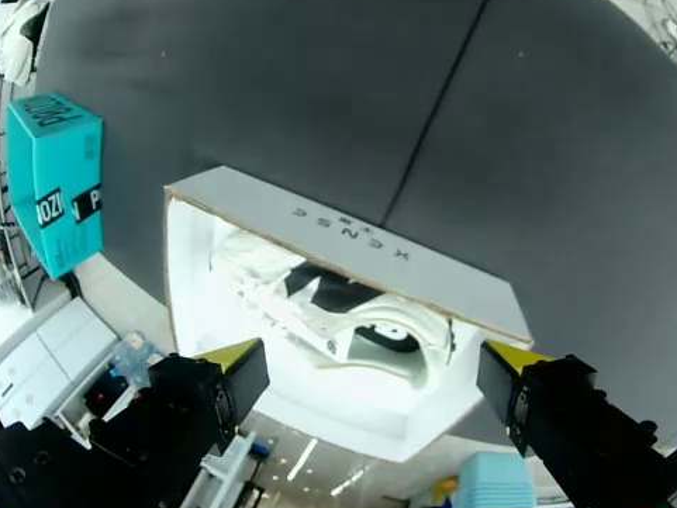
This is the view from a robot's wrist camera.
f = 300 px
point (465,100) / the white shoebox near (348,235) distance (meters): 0.17
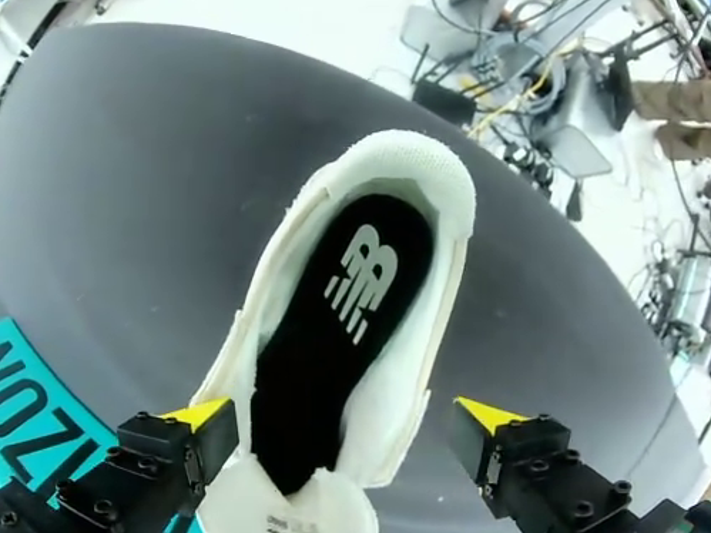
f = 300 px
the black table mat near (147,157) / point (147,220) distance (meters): 0.05
